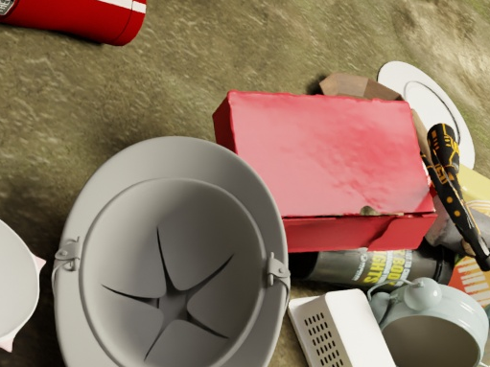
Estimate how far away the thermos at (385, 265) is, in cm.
99.5
